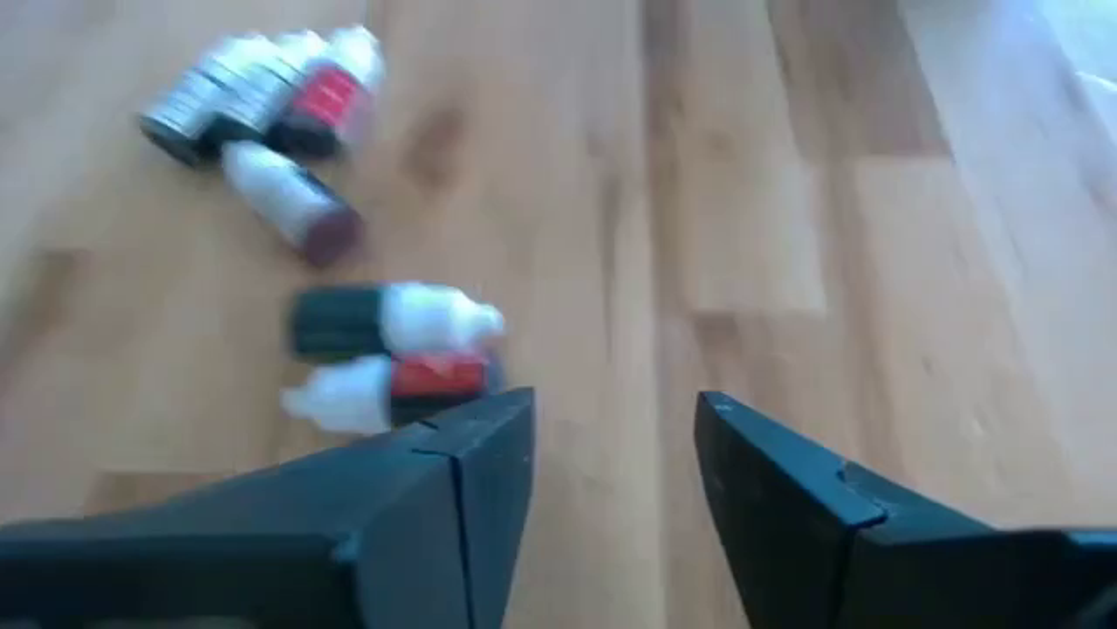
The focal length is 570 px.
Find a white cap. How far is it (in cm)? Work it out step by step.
Pixel: (342, 399)
Edges: (335, 431), (337, 365)
Apparent size = √((337 - 335)² + (431 - 365)²) = 66 px
Real size ≈ 1.5 cm
Depth = focal length × real size / apparent size = 570 × 1.5 / 66 = 13.0 cm
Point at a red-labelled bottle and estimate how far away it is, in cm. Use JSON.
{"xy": [332, 105], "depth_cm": 16.5}
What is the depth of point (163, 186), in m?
0.18
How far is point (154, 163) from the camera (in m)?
0.18
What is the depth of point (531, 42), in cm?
19.6
